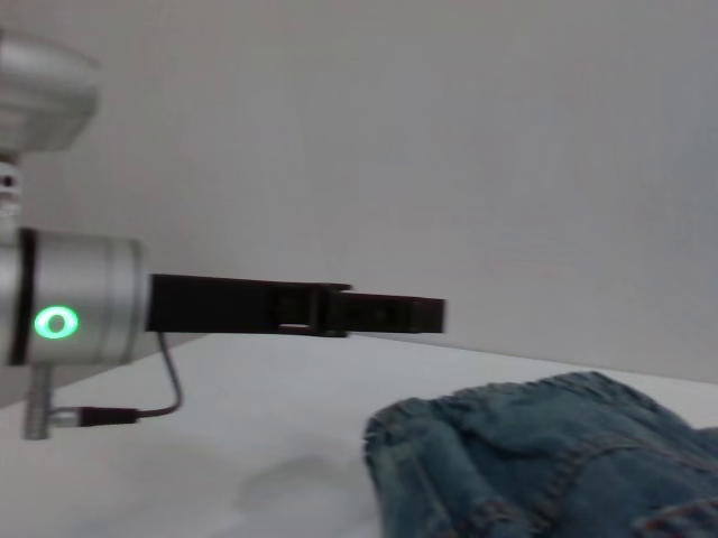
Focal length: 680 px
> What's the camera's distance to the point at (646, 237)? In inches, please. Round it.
18
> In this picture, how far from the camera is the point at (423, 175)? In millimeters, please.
570
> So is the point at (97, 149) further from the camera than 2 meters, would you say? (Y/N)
N
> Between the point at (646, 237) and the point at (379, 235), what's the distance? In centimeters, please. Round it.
25
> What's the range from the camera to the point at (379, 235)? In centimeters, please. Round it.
63
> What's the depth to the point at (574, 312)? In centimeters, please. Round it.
50
